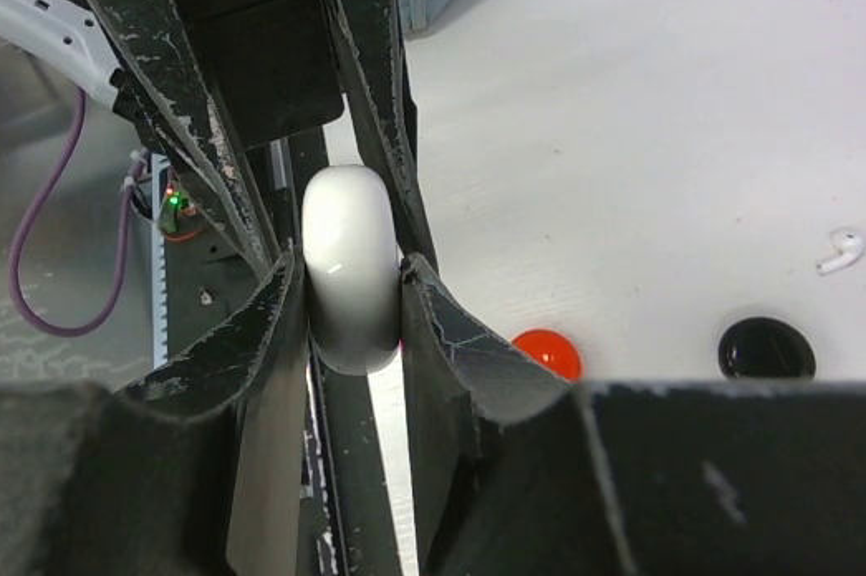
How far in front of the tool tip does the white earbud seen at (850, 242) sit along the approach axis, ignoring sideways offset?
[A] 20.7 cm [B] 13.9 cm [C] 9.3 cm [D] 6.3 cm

B

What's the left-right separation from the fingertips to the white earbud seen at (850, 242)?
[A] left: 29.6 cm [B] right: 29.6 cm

B

